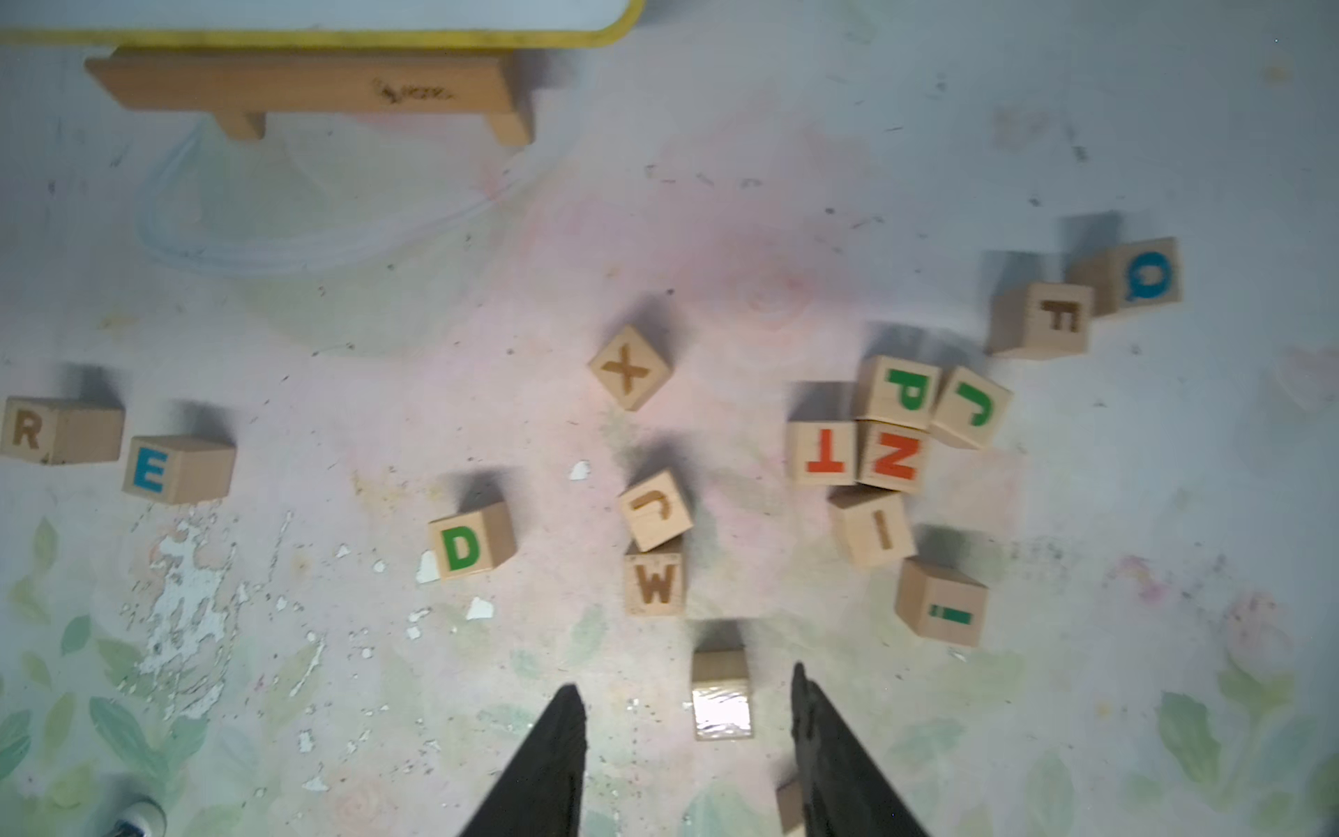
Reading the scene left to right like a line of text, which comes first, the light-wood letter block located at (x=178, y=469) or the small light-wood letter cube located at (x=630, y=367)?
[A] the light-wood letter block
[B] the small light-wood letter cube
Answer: A
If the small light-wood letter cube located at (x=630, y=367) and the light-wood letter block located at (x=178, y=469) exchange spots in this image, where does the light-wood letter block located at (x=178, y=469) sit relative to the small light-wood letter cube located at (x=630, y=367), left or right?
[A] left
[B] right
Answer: B
